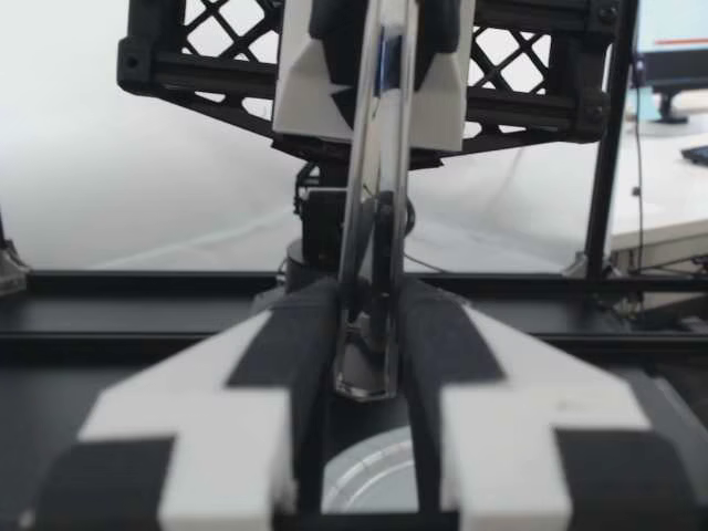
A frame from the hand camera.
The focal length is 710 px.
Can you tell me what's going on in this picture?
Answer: A black and white gripper holds a shiny metallic object upright over a dark work surface, with another robot arm facing it and a white desk off to the right.
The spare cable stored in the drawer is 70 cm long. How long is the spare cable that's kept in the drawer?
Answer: 70 cm
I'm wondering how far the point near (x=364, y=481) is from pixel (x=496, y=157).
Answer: 559 mm.
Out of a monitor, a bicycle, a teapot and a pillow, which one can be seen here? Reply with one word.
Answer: Monitor
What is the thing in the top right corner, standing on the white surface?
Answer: A computer monitor
